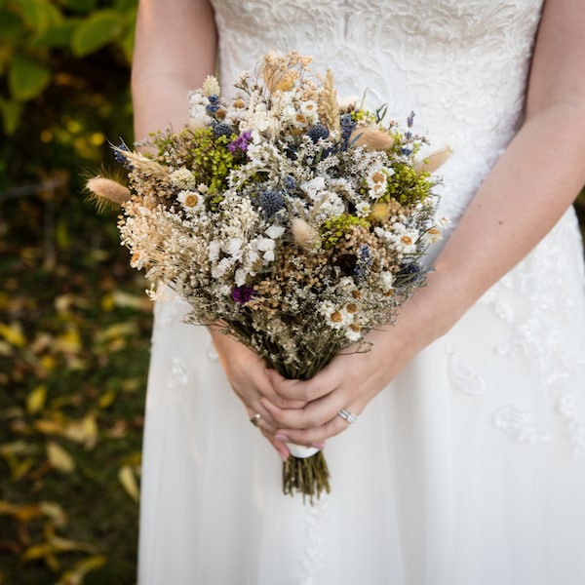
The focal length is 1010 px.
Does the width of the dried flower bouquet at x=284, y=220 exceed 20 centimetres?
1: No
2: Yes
2
